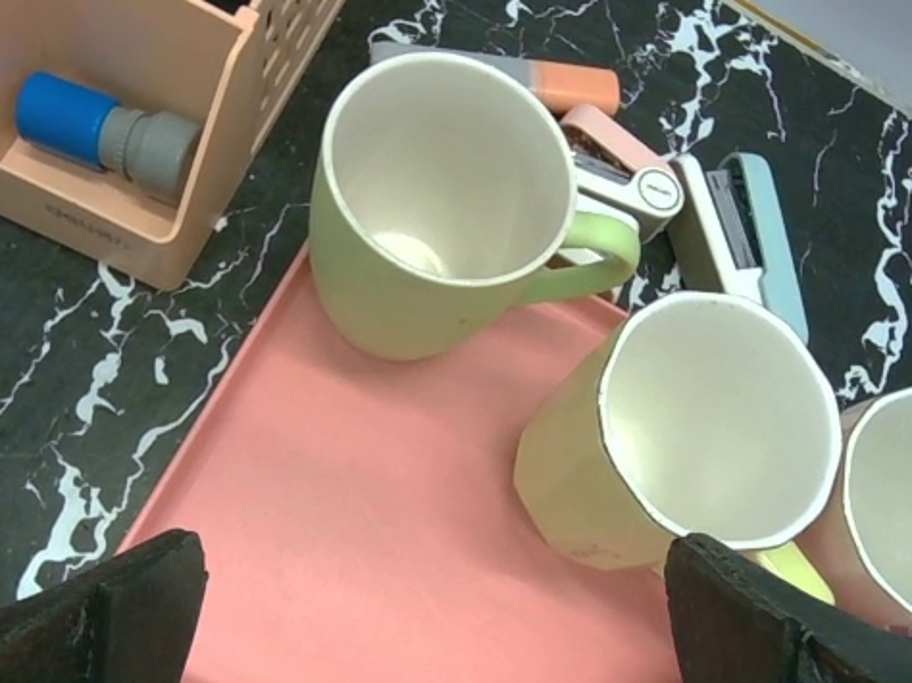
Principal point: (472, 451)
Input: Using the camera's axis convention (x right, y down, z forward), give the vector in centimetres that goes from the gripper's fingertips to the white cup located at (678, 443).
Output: [8.7, -2.1, 17.3]
